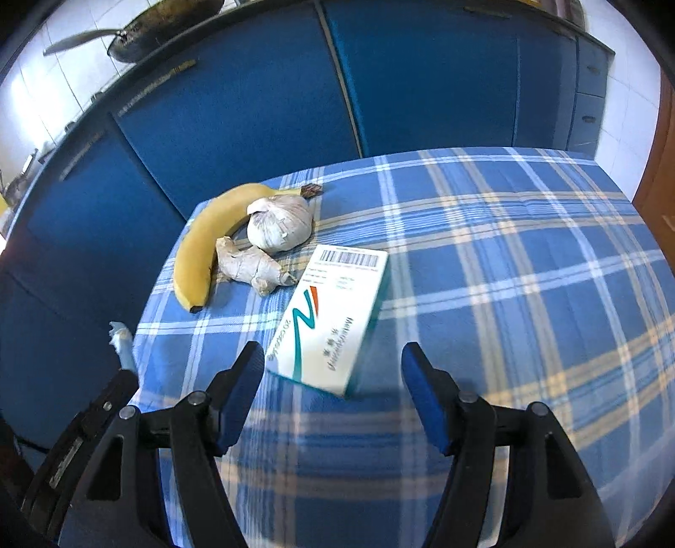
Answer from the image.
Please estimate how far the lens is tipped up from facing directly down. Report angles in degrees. 39°
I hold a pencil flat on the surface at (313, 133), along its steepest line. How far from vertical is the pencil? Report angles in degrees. 1°
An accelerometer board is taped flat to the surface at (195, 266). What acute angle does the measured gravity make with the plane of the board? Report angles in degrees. 50°
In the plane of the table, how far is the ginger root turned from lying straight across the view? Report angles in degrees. 36°
